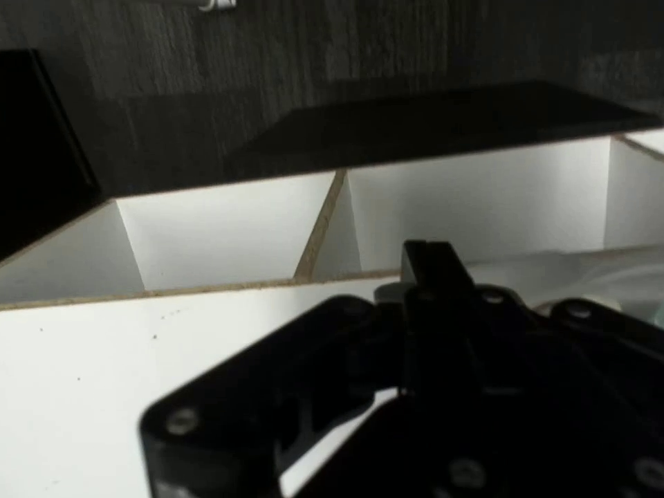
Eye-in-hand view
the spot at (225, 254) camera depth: 64.8 cm
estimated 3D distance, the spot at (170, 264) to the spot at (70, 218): 61.9 cm
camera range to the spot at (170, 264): 66.5 cm
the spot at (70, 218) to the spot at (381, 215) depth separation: 53.8 cm
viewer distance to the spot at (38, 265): 49.5 cm
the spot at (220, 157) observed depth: 111.4 cm
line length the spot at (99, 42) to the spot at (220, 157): 33.4 cm
